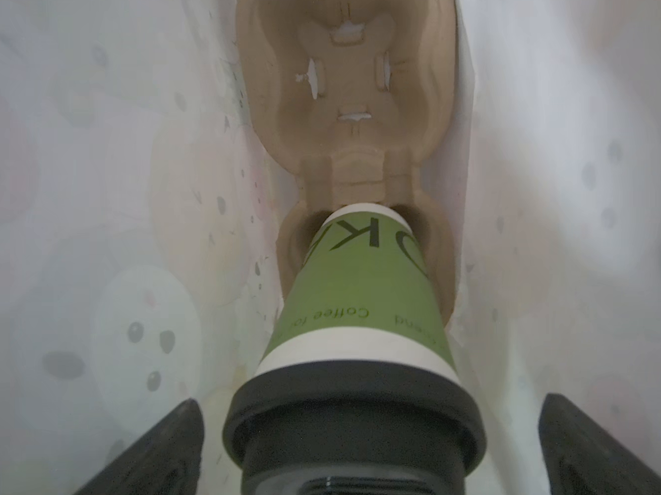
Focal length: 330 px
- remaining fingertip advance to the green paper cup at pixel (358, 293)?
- 0.032m along the approach axis.
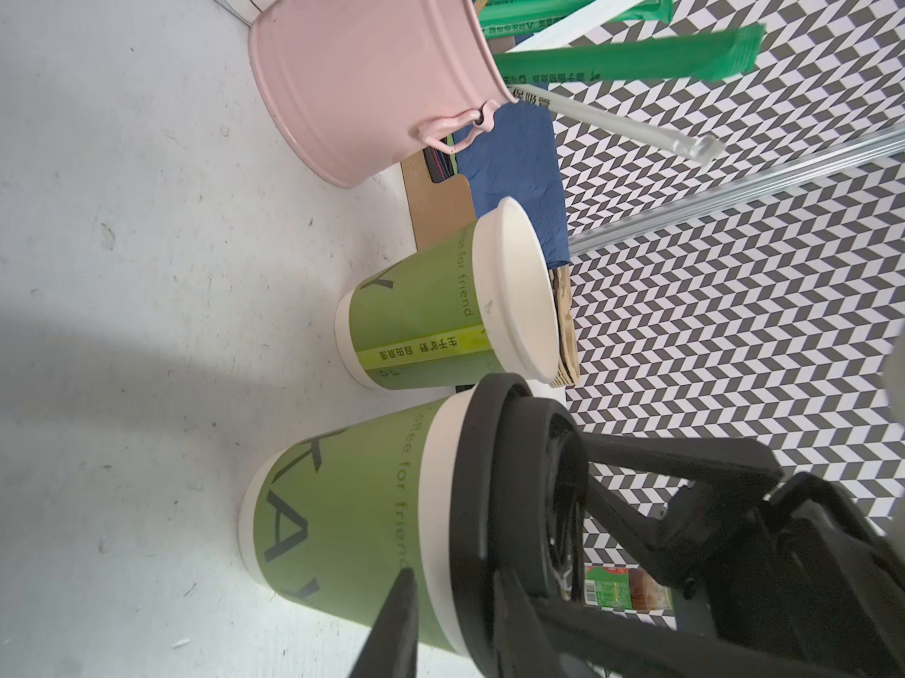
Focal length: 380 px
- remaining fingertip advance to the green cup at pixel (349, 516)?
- 0.028m along the approach axis.
